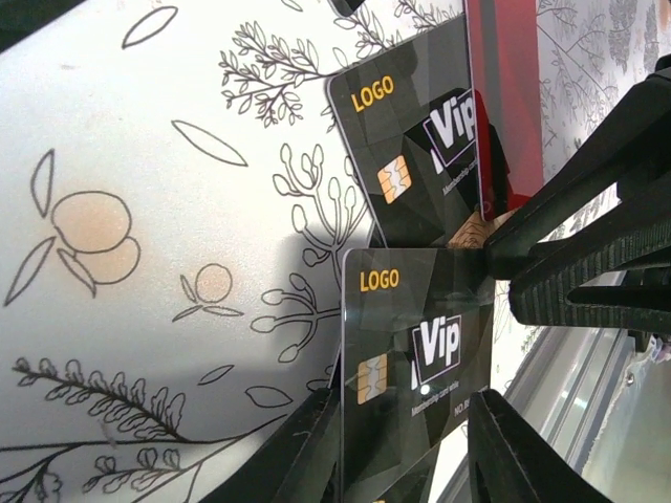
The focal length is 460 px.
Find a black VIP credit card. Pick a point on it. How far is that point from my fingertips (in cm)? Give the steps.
Where the fingertips would meet: pixel (409, 414), depth ≈ 9.5 cm
Black VIP credit card: pixel (418, 292), depth ≈ 11.9 cm
Forward = object depth - fingertip depth = 11.9 - 9.5 = 2.4 cm
Right of the fingertips ≈ 0.3 cm
Down from the fingertips ≈ -2.3 cm
Total distance = √(forward² + right² + down²) = √(2.4² + 0.3² + (-2.3)²) = 3.3 cm
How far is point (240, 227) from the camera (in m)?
0.08
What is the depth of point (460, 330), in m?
0.14
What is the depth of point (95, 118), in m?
0.06
